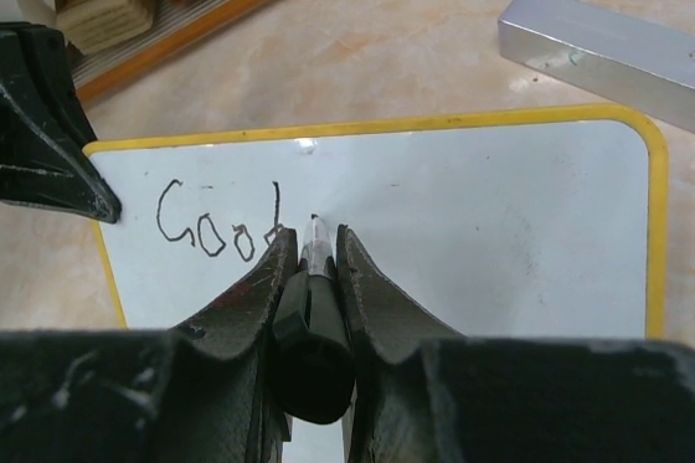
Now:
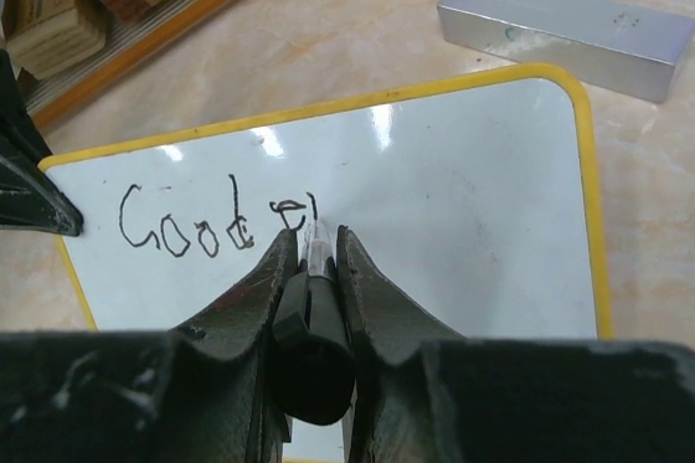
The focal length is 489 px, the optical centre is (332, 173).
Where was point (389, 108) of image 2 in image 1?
[448, 134]
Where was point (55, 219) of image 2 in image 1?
[94, 204]
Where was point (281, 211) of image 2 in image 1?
hidden
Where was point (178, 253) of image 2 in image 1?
[212, 253]
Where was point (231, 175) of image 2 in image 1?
[275, 183]
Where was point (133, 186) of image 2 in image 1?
[174, 181]
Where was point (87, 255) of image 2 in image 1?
[122, 243]
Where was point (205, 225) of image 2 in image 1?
[243, 228]
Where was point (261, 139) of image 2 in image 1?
[310, 150]
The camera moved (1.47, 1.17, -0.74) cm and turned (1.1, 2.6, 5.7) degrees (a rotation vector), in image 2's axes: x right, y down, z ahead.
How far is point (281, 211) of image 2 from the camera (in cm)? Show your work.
Match in image 1: hidden, so can't triangulate
Estimated depth ≈ 24.7 cm
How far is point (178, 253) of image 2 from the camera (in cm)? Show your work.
Match in image 1: (212, 253)
Lens distortion: small
With the camera's turn undone = (212, 253) rotated by (-1.1, -2.6, -5.7) degrees = (197, 277)
Shift in y = 277 − 253 = 24 px
Pixels from centre = 277 − 173 = 104 px
Depth = (focal length × move down − pixels from centre × move ahead) ÷ shift = (489 × 1.17 − 104 × (-0.74)) ÷ 24 = (572.13 − (-76.96)) ÷ 24 = 649.09 ÷ 24 = 27.0 cm
